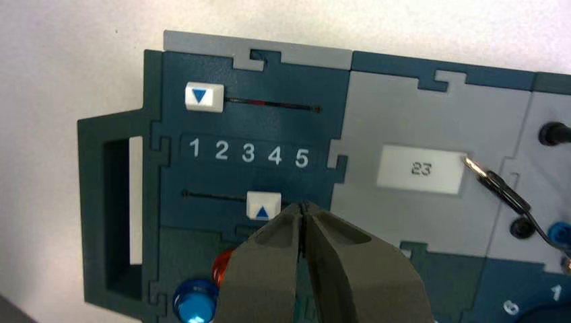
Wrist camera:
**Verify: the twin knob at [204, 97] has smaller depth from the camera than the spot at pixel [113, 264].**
yes

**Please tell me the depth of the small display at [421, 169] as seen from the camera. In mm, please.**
about 164 mm

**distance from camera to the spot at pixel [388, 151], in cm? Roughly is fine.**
about 16 cm

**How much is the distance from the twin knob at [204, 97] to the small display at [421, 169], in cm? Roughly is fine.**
about 13 cm

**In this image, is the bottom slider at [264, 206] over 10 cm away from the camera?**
yes

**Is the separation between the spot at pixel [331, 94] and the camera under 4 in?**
no

